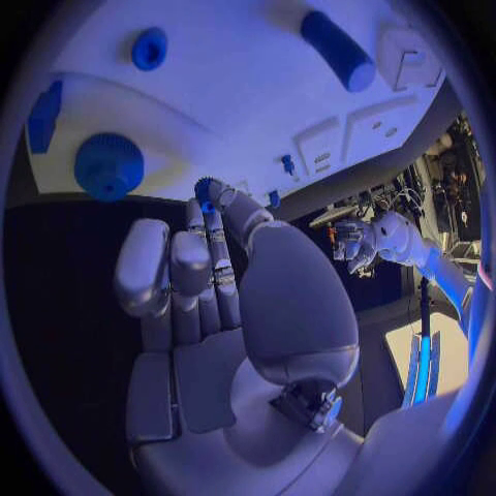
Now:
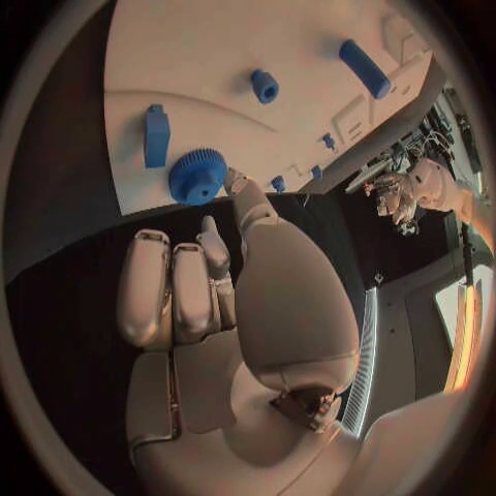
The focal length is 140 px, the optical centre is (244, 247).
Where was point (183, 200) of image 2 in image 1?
[89, 191]
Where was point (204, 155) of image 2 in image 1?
[108, 143]
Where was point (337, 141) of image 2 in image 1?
[299, 167]
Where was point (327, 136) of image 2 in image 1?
[286, 158]
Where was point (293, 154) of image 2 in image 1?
[241, 168]
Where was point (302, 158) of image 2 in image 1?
[254, 176]
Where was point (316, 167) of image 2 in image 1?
[274, 193]
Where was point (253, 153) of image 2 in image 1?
[182, 153]
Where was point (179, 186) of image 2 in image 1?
[82, 176]
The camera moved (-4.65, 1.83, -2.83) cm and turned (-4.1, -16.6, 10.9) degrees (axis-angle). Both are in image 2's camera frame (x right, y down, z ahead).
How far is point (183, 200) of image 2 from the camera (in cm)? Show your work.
Match in image 1: (89, 191)
Lens distortion: too large to triangulate
Depth ≈ 12.6 cm
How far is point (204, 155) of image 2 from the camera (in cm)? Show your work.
Match in image 1: (108, 143)
Lens distortion: too large to triangulate
Depth ≈ 10.5 cm
